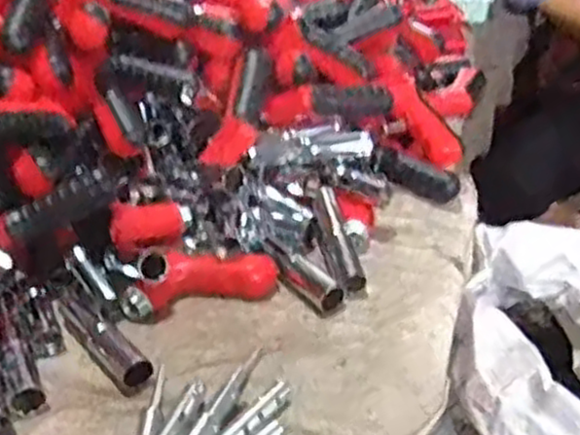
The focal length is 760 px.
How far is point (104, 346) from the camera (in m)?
0.645
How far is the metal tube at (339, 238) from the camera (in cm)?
74.6
